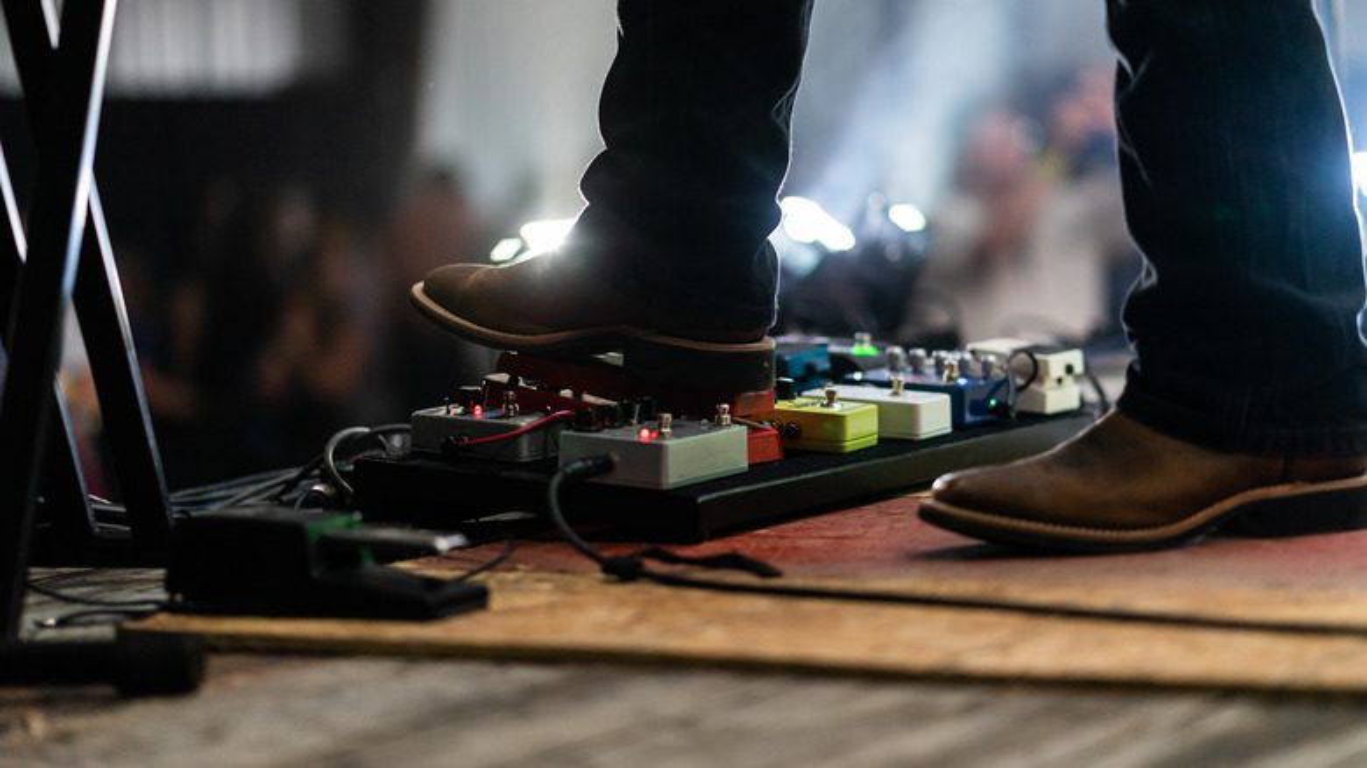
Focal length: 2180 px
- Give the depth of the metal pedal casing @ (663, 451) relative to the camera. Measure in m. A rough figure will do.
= 1.6
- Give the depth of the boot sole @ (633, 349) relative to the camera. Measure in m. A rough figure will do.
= 1.7
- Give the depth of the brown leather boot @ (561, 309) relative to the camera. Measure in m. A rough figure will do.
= 1.7
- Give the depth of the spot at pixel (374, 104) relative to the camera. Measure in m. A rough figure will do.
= 2.4
